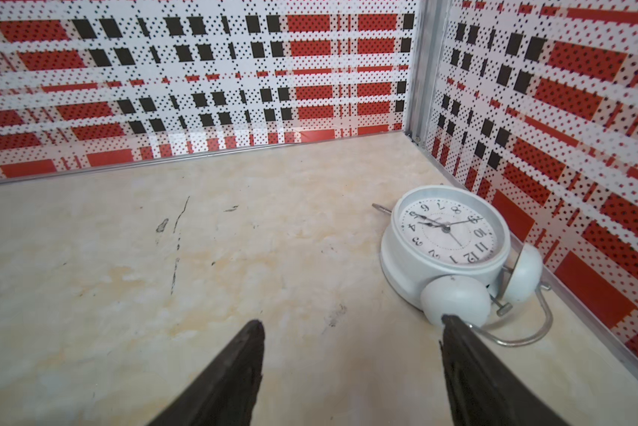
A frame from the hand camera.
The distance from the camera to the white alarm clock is 23 centimetres.
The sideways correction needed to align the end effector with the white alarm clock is 9 centimetres right.
